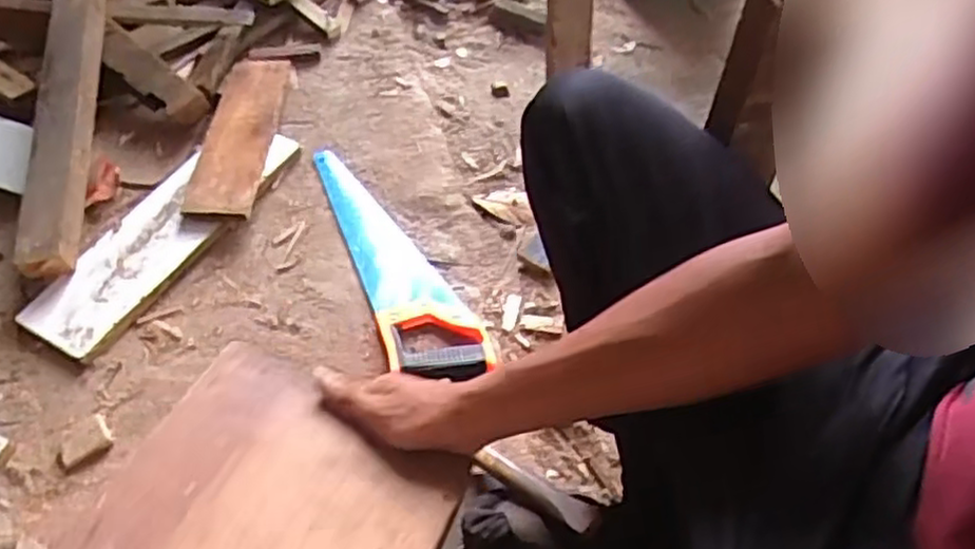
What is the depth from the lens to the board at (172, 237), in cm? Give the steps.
Opposite edges: (49, 344), (280, 134)
True span across the line of sight ≈ 41.2 cm
Apparent span = √((280 − 49)² + (344 − 134)²) = 312 px
Focal length ≈ 770 px
Depth = focal length × true span / apparent span = 770 × 41.2 / 312 = 101.7 cm
